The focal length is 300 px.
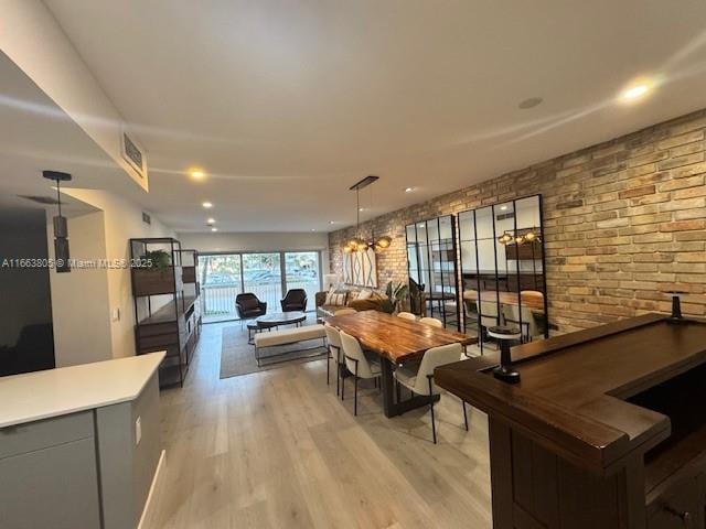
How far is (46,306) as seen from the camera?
3.15 m

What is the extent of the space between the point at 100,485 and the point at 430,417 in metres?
2.53

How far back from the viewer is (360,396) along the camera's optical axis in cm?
343

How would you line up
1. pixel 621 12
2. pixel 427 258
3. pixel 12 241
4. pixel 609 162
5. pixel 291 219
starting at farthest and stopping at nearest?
1. pixel 291 219
2. pixel 427 258
3. pixel 12 241
4. pixel 609 162
5. pixel 621 12

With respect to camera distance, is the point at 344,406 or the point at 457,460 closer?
the point at 457,460

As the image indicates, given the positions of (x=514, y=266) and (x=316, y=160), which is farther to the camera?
(x=514, y=266)

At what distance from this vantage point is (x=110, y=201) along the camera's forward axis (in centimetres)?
334

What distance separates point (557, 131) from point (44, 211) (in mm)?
4828

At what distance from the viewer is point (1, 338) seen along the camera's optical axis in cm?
285

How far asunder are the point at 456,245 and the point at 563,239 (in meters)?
1.58

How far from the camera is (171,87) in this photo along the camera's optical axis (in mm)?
1665

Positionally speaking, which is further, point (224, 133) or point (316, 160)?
point (316, 160)

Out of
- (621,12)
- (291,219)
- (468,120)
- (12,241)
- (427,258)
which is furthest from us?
(291,219)

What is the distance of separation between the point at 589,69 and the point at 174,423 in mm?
4380

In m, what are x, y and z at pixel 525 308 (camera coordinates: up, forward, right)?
(-0.54, 3.68, 2.15)

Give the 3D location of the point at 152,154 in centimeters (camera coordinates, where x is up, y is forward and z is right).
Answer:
(97, 260, -176)

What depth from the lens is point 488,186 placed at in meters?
4.09

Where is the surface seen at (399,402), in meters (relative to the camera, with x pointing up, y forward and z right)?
(-1.41, 3.01, 0.48)

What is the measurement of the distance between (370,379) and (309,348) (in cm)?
186

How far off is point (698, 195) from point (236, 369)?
214 inches

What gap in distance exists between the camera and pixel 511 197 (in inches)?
148

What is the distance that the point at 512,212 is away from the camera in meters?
3.76

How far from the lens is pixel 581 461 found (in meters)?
0.67
